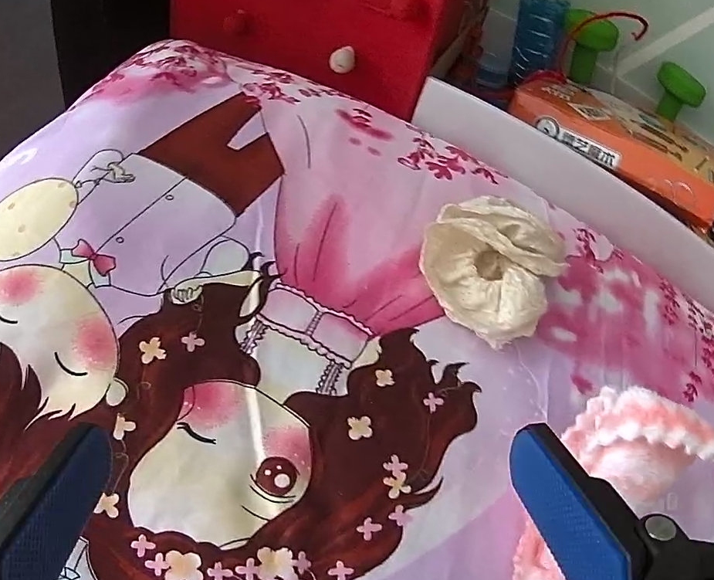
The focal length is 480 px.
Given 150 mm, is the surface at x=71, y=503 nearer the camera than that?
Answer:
Yes
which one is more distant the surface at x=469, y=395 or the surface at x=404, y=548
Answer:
The surface at x=469, y=395 is the more distant one.
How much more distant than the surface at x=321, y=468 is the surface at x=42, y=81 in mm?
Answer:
Roughly 205 mm farther from the camera.
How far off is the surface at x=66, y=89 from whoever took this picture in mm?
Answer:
Depth: 412 mm.
